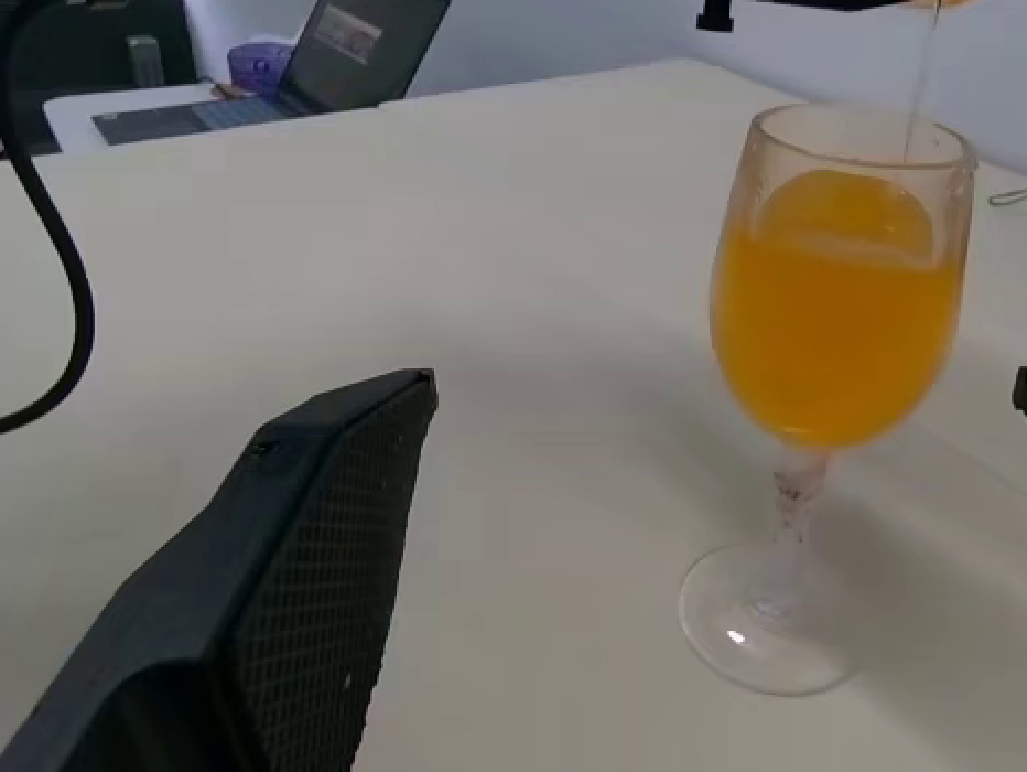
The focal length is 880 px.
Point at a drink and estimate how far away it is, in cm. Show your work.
Pixel: (834, 285)
Endpoints: (715, 292), (952, 329)
Size in the image = √((952 - 715)² + (329 - 292)²) = 240 px
Real size ≈ 6.5 cm
Distance from the camera = focal length · real size / size in the image = 880 · 6.5 / 240 = 23.8 cm
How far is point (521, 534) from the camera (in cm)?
31.7
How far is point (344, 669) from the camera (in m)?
0.074
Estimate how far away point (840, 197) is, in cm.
21.6
